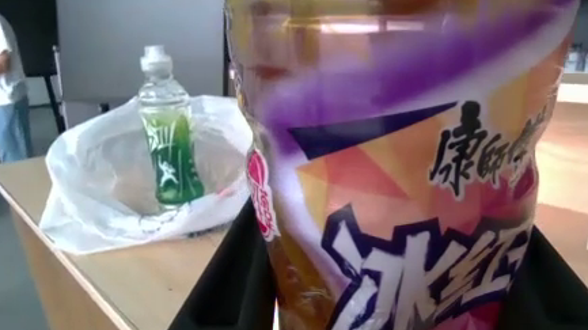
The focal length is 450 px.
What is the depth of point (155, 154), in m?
0.65
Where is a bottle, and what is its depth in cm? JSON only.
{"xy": [163, 98], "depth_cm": 61.8}
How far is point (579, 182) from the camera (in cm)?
58.8
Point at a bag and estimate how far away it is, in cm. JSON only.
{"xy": [106, 215], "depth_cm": 62.8}
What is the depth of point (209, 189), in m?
0.71
